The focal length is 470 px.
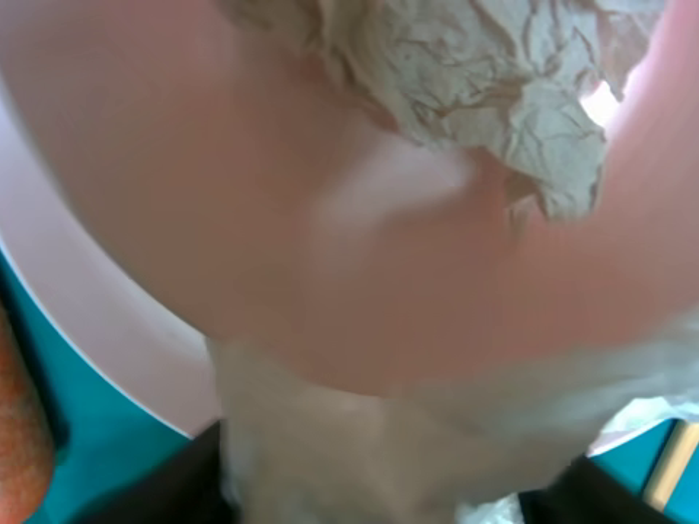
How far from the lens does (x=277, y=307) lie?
0.09 meters

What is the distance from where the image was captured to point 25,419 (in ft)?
0.49

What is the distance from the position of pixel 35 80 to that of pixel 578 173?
0.08 meters

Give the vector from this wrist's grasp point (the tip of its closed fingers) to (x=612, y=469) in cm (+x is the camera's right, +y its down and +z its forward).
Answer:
(8.9, 4.1, 6.8)

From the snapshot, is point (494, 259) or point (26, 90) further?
point (494, 259)

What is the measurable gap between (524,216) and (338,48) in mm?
53

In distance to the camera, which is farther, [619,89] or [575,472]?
[619,89]

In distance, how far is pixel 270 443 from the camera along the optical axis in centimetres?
7.0

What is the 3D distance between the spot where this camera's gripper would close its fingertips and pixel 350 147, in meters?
0.06

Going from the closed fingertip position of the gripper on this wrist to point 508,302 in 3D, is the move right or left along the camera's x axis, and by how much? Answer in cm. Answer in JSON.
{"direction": "right", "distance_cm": 2.5}

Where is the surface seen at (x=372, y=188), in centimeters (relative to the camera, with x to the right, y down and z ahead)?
(0.6, -1.8, 11.3)

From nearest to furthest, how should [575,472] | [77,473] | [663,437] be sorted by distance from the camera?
[575,472]
[663,437]
[77,473]

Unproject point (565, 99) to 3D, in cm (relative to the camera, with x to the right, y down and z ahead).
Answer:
(3.4, -2.6, 7.3)

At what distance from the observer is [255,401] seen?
0.07m

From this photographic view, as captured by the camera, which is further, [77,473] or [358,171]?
[77,473]

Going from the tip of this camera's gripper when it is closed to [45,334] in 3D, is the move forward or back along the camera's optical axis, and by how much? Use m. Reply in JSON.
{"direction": "forward", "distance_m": 0.057}

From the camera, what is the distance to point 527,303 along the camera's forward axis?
3.48 inches

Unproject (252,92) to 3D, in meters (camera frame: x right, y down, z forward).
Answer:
(-0.021, -0.037, 0.104)

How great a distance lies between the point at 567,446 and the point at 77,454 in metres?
0.18

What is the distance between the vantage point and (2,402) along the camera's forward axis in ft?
0.47

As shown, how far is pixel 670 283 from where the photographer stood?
0.08 m

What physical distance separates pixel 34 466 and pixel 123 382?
5.5 centimetres

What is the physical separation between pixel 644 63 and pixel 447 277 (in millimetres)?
58

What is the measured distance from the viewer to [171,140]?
0.09m

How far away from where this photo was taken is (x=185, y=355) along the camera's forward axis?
140 millimetres

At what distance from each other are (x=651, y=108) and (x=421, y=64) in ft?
0.15

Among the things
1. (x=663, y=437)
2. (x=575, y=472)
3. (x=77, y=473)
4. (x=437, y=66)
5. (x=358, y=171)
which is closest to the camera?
(x=575, y=472)
